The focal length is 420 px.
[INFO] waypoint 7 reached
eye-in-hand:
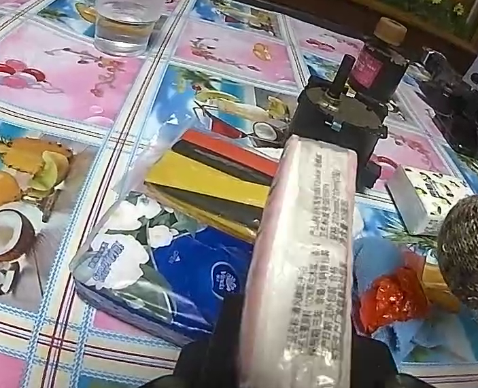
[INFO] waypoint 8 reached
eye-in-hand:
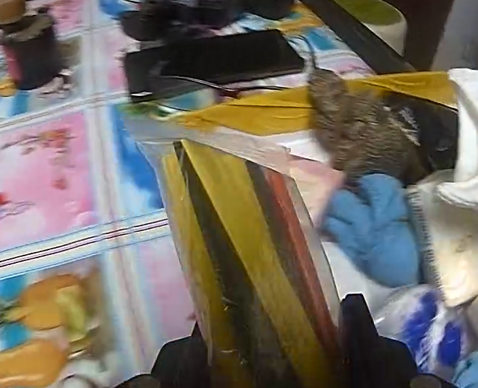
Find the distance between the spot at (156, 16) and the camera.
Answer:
Around 0.399 metres.
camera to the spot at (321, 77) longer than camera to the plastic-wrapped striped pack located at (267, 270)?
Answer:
Yes
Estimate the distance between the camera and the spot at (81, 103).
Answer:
The camera is 0.342 metres from the spot at (81, 103).
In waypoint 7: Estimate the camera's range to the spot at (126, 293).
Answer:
I'd estimate 0.158 metres.
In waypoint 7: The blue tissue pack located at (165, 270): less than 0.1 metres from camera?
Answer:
No
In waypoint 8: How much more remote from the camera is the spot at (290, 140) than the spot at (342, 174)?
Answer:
Close to 0.041 metres.
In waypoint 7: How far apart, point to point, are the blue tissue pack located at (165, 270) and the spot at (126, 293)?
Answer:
I'd say 0.019 metres.
